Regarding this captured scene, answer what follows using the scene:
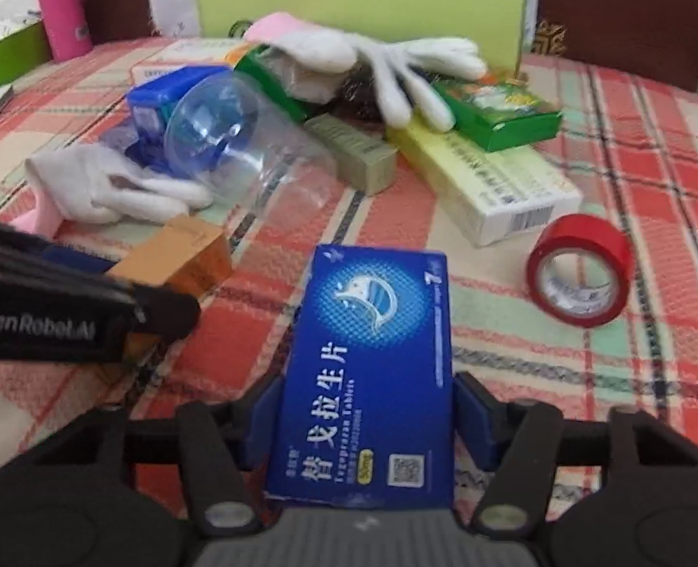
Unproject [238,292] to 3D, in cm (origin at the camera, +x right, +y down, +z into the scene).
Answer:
(-4.9, 0.4, 20.5)

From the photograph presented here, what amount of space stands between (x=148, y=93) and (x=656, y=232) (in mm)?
308

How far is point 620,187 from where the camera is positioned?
0.854 feet

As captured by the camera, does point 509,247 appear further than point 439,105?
No

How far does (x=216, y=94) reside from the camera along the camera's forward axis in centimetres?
22.9

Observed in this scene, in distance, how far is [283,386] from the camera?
135 millimetres

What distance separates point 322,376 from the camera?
0.139 metres

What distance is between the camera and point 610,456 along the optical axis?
69 mm

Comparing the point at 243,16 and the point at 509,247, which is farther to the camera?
the point at 243,16

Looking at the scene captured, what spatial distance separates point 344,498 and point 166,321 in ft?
0.287

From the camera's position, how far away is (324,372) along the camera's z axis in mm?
140

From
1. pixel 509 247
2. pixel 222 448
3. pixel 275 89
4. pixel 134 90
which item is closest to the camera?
pixel 222 448

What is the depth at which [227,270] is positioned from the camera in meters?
0.211

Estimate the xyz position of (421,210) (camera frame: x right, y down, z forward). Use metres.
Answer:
(0.038, -0.039, 0.244)

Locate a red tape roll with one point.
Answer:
[581, 269]

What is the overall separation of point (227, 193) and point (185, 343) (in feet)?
0.280

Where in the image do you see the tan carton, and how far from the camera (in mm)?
[182, 250], 192 mm

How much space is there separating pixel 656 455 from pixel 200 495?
0.263 ft

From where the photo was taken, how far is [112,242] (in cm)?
23.2
